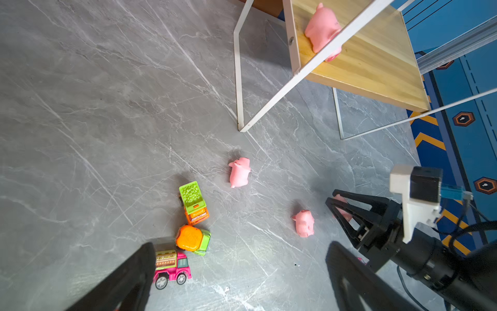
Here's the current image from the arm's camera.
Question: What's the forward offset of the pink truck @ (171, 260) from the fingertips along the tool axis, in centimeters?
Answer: That'd be 7.3 centimeters.

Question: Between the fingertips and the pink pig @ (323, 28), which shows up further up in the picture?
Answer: In the picture, the pink pig @ (323, 28) appears further up.

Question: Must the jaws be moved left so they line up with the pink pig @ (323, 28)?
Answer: no

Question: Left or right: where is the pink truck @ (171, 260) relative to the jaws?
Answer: Pretty sure it's left.

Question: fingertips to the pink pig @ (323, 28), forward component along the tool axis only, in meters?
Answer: The pink pig @ (323, 28): 0.145 meters.

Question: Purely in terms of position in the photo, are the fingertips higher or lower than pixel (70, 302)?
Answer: In the photo, the fingertips appear higher than pixel (70, 302).

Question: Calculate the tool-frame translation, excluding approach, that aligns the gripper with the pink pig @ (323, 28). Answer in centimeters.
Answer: It's 8.4 centimeters to the right and 11.3 centimeters up.

